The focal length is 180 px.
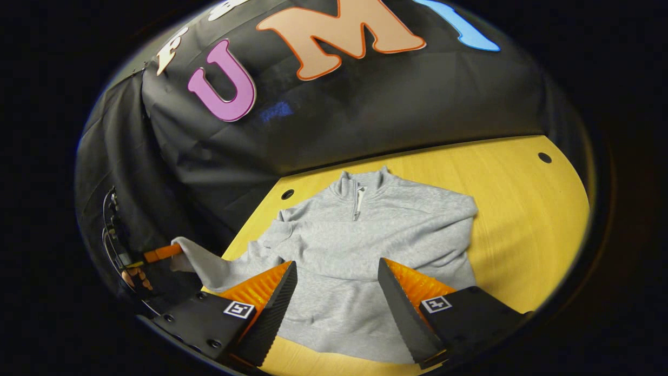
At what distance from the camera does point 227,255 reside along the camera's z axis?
1.573 ft

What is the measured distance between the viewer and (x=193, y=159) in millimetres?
579

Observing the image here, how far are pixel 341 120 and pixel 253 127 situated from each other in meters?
0.305

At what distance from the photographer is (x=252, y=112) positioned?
1.565 ft

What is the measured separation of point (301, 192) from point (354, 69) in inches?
18.54

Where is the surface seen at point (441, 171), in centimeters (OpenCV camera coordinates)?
(27.3, -4.8, 37.9)

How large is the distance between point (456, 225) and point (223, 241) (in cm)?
103.8

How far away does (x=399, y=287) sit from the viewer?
0.298 feet

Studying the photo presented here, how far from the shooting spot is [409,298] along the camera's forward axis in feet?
0.249

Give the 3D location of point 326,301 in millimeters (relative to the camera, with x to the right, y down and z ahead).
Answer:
(-11, 210, 229)

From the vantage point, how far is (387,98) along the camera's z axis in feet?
1.281

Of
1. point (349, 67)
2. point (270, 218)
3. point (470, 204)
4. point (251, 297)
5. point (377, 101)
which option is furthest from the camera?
point (270, 218)

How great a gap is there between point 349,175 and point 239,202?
1.832 feet

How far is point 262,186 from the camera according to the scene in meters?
0.732

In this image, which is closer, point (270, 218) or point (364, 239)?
point (364, 239)

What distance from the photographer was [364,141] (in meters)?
0.510

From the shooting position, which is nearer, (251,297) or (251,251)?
(251,297)

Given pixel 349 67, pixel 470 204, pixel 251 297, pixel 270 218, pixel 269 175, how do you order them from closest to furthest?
pixel 251 297 → pixel 470 204 → pixel 349 67 → pixel 270 218 → pixel 269 175

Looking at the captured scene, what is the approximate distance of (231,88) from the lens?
397 millimetres

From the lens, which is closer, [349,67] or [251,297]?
[251,297]

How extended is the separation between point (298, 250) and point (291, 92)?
47.6cm

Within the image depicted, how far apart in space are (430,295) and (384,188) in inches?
12.84

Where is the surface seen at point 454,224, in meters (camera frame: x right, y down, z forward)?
(0.190, 0.064, 0.221)
